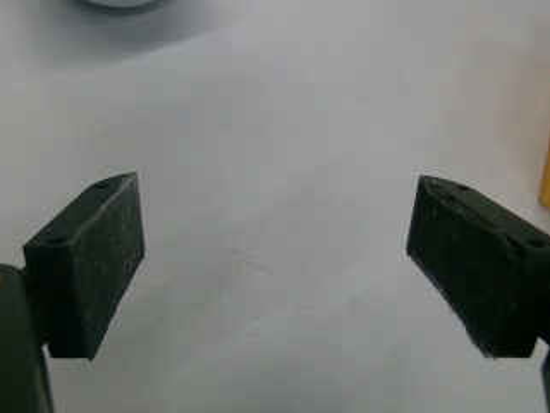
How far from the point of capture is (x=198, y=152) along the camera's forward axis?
0.539 ft

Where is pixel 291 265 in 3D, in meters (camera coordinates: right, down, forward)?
(0.006, 0.024, 0.150)

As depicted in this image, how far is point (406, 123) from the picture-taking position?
194mm

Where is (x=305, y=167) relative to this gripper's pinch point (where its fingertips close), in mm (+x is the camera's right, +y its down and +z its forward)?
(10, -20, 59)

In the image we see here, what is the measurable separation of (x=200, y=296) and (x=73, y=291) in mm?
71

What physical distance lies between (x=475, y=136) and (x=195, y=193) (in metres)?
0.147

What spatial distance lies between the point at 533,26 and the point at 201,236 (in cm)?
25.3

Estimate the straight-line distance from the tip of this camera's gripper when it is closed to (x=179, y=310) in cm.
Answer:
5.7

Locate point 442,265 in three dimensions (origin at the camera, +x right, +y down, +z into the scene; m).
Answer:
(0.041, 0.015, 0.094)

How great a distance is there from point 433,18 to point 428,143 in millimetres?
98

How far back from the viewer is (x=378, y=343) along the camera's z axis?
0.143 meters

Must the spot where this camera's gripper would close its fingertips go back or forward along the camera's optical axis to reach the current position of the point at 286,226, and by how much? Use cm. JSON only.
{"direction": "forward", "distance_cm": 4.5}

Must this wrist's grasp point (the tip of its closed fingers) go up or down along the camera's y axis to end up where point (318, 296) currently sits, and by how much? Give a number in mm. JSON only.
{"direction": "down", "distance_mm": 33}

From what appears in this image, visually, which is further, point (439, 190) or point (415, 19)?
point (415, 19)

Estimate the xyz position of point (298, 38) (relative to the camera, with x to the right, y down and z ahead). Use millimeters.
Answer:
(12, -92, 206)

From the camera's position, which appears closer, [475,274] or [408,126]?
[475,274]

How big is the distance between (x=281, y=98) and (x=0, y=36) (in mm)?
140

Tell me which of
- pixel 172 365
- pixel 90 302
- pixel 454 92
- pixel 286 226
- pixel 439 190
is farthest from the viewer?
pixel 454 92

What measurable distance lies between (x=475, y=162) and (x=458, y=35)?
92 millimetres

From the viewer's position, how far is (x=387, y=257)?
15.9 cm

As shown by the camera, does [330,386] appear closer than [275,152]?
Yes

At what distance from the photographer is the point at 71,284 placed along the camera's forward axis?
0.227 ft

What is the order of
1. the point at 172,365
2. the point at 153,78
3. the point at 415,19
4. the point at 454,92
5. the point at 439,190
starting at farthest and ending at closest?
1. the point at 415,19
2. the point at 454,92
3. the point at 153,78
4. the point at 172,365
5. the point at 439,190

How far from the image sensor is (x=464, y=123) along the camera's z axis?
0.202m

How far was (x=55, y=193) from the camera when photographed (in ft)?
0.475

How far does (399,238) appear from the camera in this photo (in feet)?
0.539

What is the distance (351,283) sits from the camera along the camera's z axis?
0.496 feet
